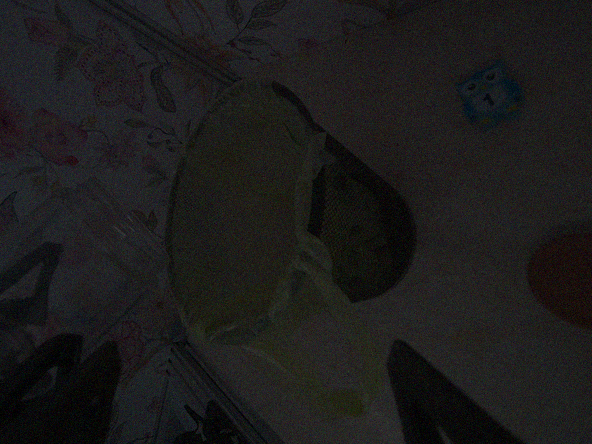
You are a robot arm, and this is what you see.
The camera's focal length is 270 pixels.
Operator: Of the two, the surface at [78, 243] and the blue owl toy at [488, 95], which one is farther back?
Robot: The blue owl toy at [488, 95].
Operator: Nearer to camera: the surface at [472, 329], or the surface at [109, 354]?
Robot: The surface at [109, 354].
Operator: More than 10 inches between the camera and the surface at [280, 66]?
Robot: Yes.
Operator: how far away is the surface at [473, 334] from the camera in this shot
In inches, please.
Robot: Approx. 14.1 inches.
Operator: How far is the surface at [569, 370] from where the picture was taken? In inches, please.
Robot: Approx. 12.3 inches.
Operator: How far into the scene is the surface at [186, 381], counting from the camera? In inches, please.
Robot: Approx. 26.9 inches.
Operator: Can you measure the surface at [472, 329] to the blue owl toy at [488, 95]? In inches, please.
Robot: Approx. 10.2 inches.
